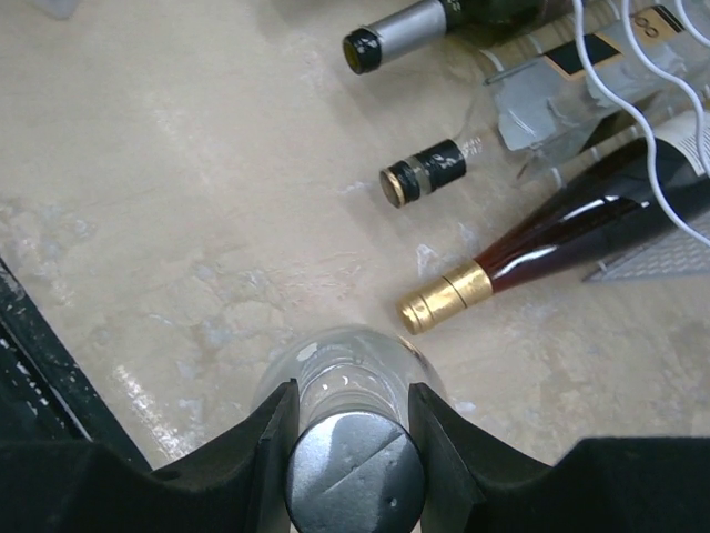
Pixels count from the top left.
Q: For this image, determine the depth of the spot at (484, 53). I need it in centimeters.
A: 37.9 cm
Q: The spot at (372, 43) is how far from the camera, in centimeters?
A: 31.9 cm
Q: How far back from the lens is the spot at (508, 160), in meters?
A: 0.324 m
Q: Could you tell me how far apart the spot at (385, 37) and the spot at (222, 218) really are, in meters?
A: 0.169 m
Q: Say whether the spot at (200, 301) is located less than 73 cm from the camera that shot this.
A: yep
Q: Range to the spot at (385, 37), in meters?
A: 0.322 m
